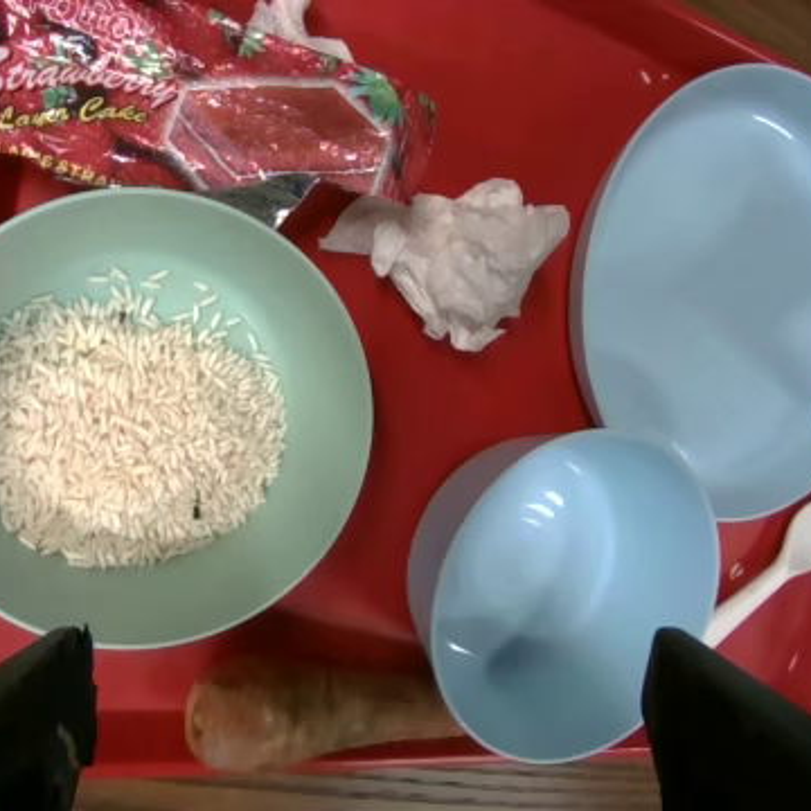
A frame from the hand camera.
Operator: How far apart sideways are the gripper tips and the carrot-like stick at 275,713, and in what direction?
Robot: Left by 0.030 metres
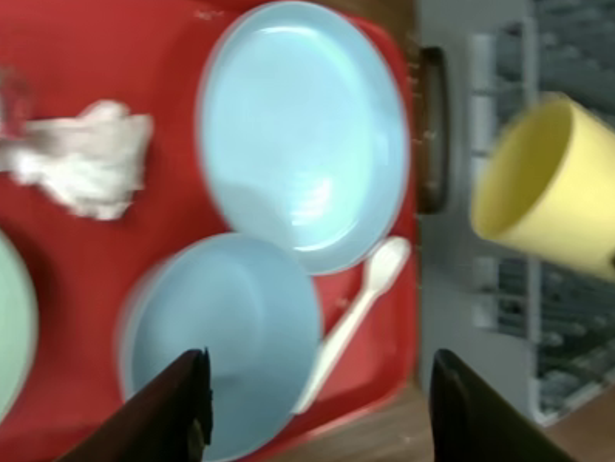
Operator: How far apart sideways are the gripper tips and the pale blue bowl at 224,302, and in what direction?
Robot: Left by 0.061 metres
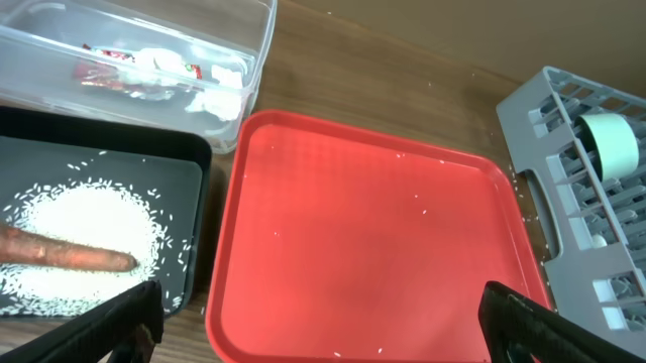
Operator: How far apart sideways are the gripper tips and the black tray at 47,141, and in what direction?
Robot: Left by 0.281 metres
